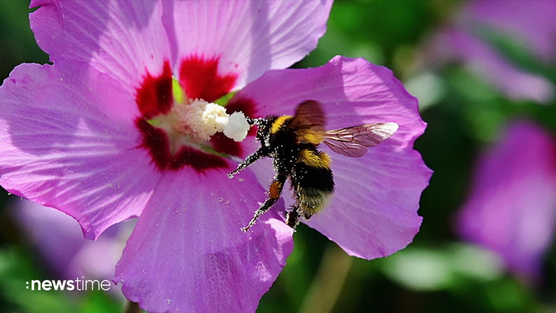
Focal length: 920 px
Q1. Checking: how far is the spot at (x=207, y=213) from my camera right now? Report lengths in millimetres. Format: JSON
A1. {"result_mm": 173}

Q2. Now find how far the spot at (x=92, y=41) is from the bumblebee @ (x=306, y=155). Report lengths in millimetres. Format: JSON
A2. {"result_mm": 44}

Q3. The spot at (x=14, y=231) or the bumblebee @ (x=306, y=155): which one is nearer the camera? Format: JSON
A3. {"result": "bumblebee @ (x=306, y=155)"}

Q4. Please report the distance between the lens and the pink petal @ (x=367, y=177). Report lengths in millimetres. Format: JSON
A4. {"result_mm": 179}

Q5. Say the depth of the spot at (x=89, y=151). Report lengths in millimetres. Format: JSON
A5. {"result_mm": 167}

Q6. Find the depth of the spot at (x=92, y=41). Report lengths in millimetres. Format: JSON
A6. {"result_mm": 168}

